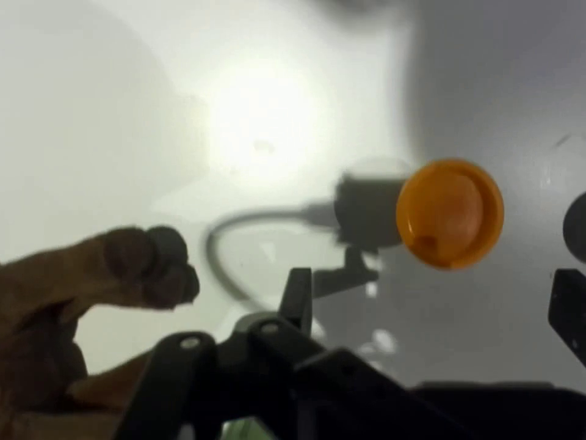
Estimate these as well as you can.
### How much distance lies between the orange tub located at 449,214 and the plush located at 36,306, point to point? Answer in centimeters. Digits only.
20.6

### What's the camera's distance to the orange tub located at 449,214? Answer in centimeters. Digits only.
21.1

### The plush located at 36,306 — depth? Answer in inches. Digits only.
8.7

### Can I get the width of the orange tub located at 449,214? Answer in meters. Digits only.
0.050

